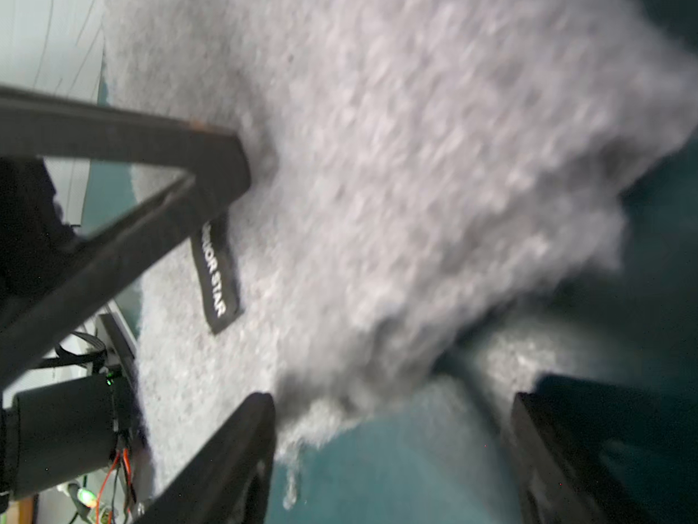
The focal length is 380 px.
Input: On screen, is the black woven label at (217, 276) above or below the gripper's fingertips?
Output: Above.
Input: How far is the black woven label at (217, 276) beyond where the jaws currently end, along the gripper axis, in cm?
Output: Approx. 4.4 cm.
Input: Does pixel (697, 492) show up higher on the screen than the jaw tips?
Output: No.
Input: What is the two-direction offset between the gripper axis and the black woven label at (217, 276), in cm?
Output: 6.0 cm to the left and 1.0 cm up.
